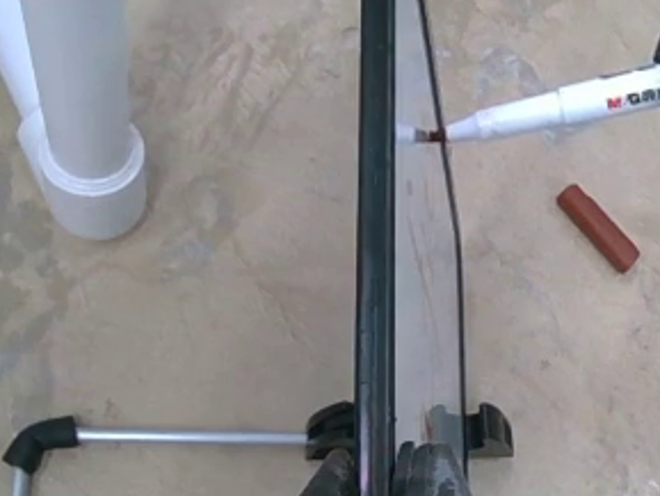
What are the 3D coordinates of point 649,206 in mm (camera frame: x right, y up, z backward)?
(138, 18, -409)

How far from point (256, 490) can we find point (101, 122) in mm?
134

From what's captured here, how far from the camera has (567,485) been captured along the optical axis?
1.167 feet

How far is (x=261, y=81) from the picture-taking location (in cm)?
40.8

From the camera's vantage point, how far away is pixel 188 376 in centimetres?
35.5

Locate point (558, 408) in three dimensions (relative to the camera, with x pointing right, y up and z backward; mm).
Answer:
(88, -62, -368)

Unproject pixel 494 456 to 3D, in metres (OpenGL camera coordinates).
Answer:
(0.061, -0.076, -0.353)

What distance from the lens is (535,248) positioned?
15.51 inches

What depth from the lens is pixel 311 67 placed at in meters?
0.414

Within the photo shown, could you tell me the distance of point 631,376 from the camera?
1.236ft

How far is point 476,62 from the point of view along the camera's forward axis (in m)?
0.426

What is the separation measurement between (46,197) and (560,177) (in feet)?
0.665

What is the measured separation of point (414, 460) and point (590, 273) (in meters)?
0.279

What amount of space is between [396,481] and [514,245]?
277mm

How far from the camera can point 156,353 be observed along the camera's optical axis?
0.358 metres

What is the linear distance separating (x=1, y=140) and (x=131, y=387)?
107mm

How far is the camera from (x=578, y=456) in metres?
0.361

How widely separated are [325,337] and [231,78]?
4.50 inches
